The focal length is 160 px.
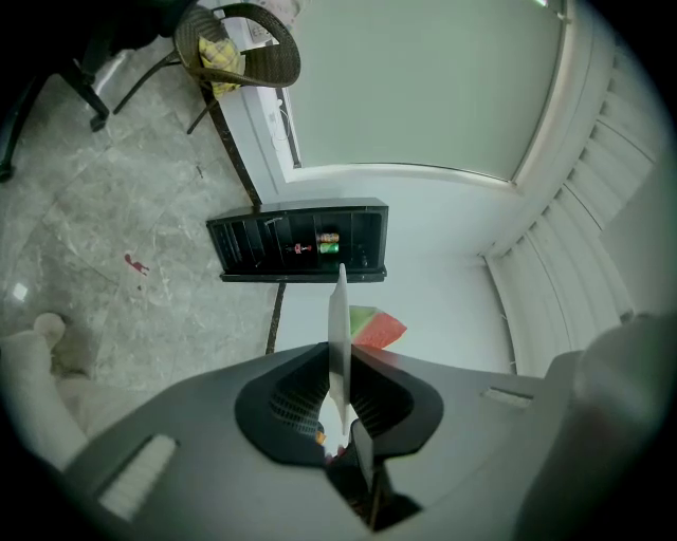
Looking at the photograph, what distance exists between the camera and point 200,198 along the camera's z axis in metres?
0.725

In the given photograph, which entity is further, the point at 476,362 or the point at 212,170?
the point at 476,362

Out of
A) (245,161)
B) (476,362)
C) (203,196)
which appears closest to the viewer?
(203,196)

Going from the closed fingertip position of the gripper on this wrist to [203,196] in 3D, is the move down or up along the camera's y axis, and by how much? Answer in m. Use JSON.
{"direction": "up", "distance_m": 0.483}

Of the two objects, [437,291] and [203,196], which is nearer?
[203,196]

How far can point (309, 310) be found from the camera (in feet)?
5.545

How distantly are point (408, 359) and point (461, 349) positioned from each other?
6.247 ft

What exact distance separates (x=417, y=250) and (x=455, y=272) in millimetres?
590

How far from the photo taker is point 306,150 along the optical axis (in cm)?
107.5

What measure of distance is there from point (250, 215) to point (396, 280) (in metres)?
1.570

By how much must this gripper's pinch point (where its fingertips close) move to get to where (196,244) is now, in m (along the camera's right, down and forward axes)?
(-0.826, -0.182, 0.621)

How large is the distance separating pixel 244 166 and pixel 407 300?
1.948 metres

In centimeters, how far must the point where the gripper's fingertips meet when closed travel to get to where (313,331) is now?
160.1

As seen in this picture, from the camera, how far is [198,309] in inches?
28.79

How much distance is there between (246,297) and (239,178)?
3.250 feet

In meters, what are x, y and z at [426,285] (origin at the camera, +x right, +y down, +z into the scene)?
(1.006, 0.217, 1.691)

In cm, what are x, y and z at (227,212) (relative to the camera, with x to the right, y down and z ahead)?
(-74.3, -36.3, 91.4)

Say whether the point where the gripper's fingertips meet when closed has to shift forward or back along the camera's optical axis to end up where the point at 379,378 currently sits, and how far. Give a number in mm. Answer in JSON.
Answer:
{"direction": "back", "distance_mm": 40}

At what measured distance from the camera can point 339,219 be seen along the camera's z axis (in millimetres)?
1054

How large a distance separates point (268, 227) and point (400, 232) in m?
1.220

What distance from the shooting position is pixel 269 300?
5.335 ft

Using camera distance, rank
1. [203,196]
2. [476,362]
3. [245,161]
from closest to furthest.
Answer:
[203,196]
[245,161]
[476,362]

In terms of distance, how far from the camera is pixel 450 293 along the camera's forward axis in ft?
5.293

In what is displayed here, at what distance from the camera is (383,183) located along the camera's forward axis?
109.9 cm

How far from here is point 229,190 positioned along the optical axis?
965 mm

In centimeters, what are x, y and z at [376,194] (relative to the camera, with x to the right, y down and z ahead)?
(29.3, -57.3, 118.7)

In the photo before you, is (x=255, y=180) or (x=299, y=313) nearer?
(x=255, y=180)
